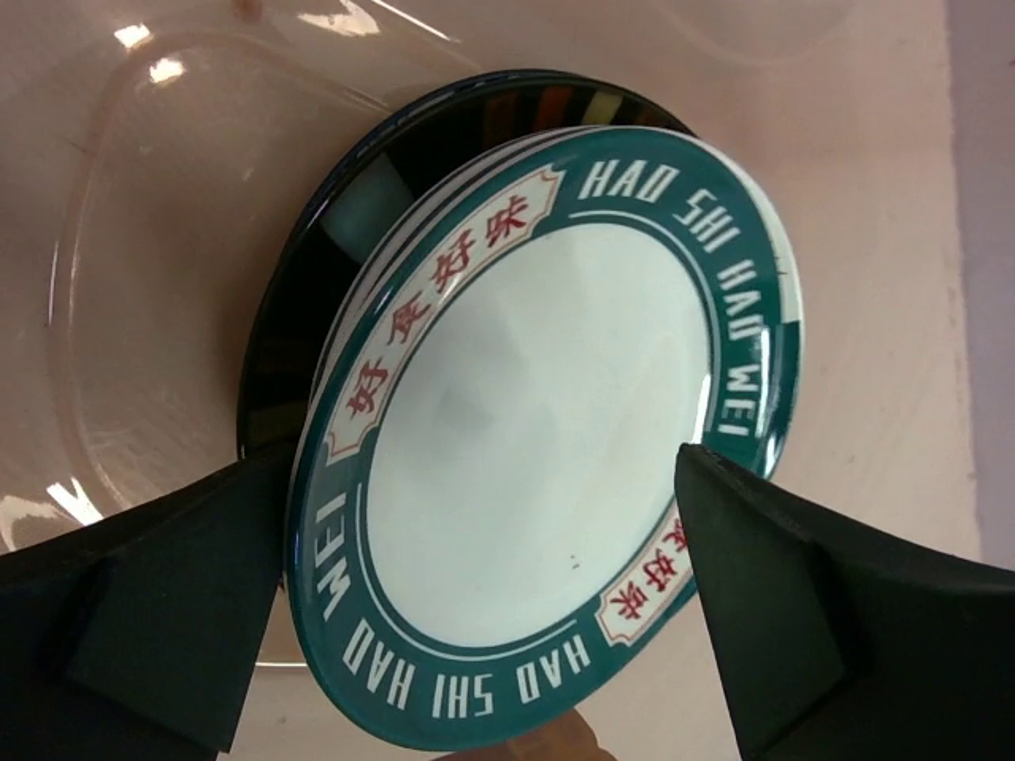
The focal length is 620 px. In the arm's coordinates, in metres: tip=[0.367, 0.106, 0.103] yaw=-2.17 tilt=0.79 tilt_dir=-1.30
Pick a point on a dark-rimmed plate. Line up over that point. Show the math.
Dark-rimmed plate: at (310, 286)
Where the gripper would land: (418, 410)
Gap right in the picture ≈ -0.025 m
Gap up in the picture ≈ 0.037 m
Picture right, in the arm's axes = (cos(yaw), sin(yaw)) = (cos(-2.17), sin(-2.17)) = (-0.564, -0.826)
Picture up, in the arm's axes = (-sin(yaw), cos(yaw)) = (0.826, -0.564)
Move = gap right × picture right + gap up × picture up = -0.025 × (-0.564, -0.826) + 0.037 × (0.826, -0.564) = (0.045, 0.000) m
Target = tip + move = (0.367, 0.106) + (0.045, 0.000) = (0.412, 0.106) m
Length of the move = √(0.045² + 0.000²) = 0.045 m
Lined up before the move (within 0.02 m)? 0.045 ≥ 0.02, so no
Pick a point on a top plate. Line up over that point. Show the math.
Top plate: at (484, 525)
Where the gripper would land: (418, 410)
Gap right in the picture ≈ 0.023 m
Gap up in the picture ≈ -0.047 m
Picture right, in the arm's axes = (cos(yaw), sin(yaw)) = (cos(-2.17), sin(-2.17)) = (-0.564, -0.826)
Picture up, in the arm's axes = (-sin(yaw), cos(yaw)) = (0.826, -0.564)
Move = gap right × picture right + gap up × picture up = 0.023 × (-0.564, -0.826) + (-0.047) × (0.826, -0.564) = (-0.052, 0.008) m
Target = tip + move = (0.367, 0.106) + (-0.052, 0.008) = (0.315, 0.114) m
Length of the move = √((-0.052)² + 0.008²) = 0.053 m
Lined up before the move (within 0.02 m)? 0.053 ≥ 0.02, so no
